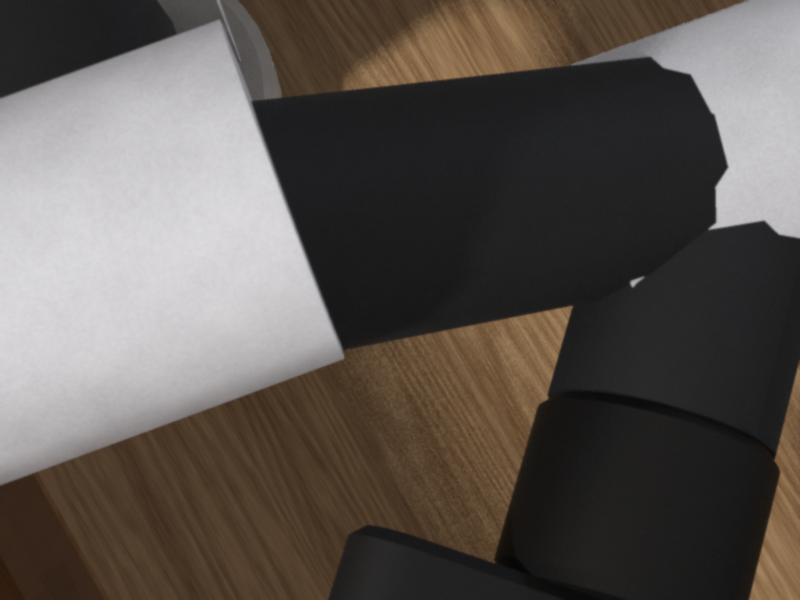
Q1. Which has the larger depth value, point (656, 418) or point (559, 48)?
a: point (656, 418)
b: point (559, 48)
A1. b

Q2. What's the camera's distance to point (699, 382)?
a: 359 millimetres
b: 205 millimetres
A2. a

Q3. Could you estimate how far point (685, 559) is from the camera?
a: 585 millimetres
b: 349 millimetres
c: 208 millimetres
d: 980 millimetres
A3. b

Q4. How far does the camera sit from point (619, 365)?
a: 579 millimetres
b: 364 millimetres
A4. b

Q5. Work out how far point (347, 575) is from the camera's viewpoint.
a: 194 millimetres
b: 353 millimetres
A5. b

Q6. In three-dimensional space, how far apart are point (699, 382) and point (619, 365), in millimeters?
A6. 18 millimetres

